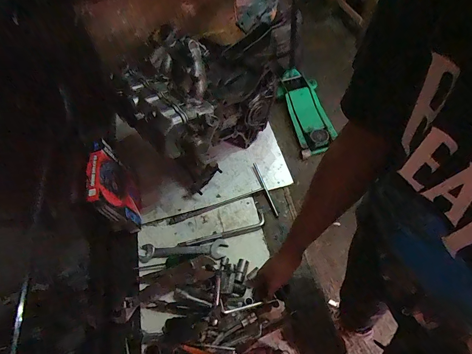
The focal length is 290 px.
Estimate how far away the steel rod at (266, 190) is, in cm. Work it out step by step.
Edge pixels: (253, 163), (277, 217)
Real span across the line of sight ≈ 18.5 cm
Apparent span = √((277 - 253)² + (217 - 163)²) = 59 px
Depth = focal length × real span / apparent span = 290 × 18.5 / 59 = 90.9 cm
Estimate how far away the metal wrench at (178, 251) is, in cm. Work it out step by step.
Edge pixels: (140, 251), (228, 246)
Real span across the line of sight ≈ 25.0 cm
Apparent span = √((228 - 140)² + (251 - 246)²) = 88 px
Depth = focal length × real span / apparent span = 290 × 25.0 / 88 = 82.4 cm
